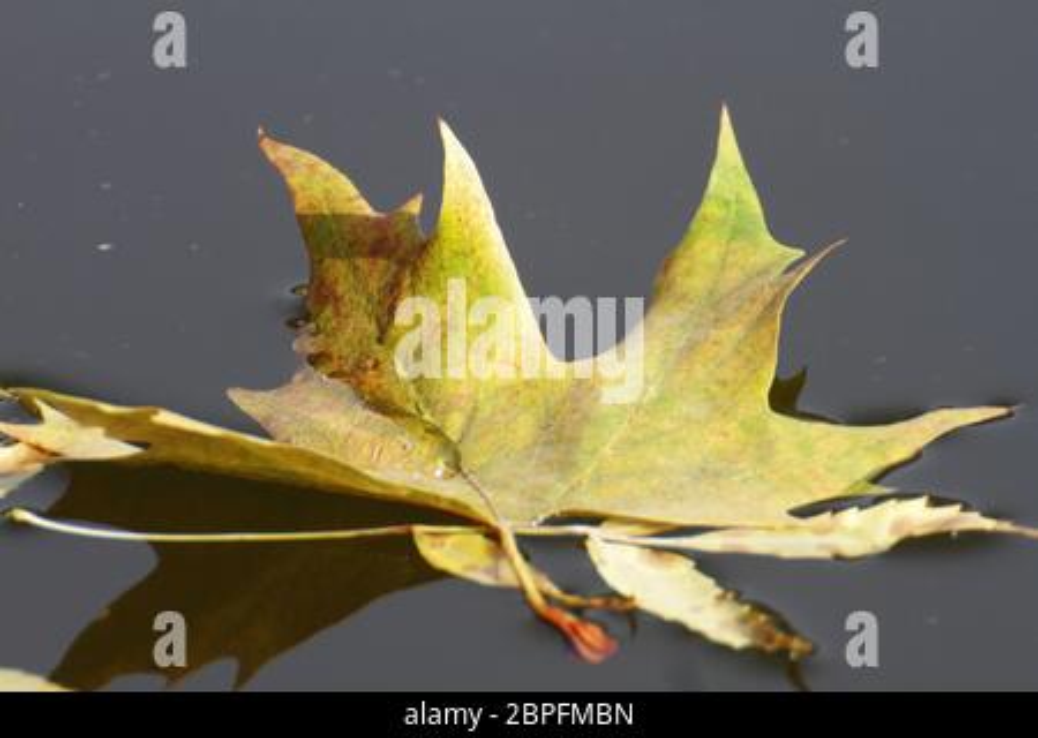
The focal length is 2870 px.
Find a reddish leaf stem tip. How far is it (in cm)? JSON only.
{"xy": [582, 635], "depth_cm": 56.5}
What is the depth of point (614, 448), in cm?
60.4
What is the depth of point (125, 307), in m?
0.689
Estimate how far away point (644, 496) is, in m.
0.591
